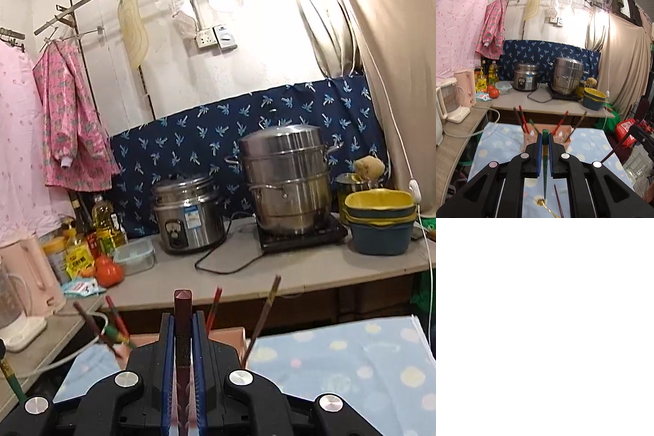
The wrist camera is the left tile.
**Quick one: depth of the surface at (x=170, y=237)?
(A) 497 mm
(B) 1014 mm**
(B)

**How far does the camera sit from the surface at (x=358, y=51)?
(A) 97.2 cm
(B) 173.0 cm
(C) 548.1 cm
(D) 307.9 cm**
(A)

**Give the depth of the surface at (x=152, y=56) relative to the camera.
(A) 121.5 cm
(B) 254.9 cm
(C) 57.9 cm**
(A)

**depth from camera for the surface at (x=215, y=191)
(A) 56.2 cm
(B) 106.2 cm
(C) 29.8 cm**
(B)

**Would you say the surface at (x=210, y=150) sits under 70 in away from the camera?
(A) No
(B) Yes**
(B)

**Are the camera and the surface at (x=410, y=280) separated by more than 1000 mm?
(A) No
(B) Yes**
(A)

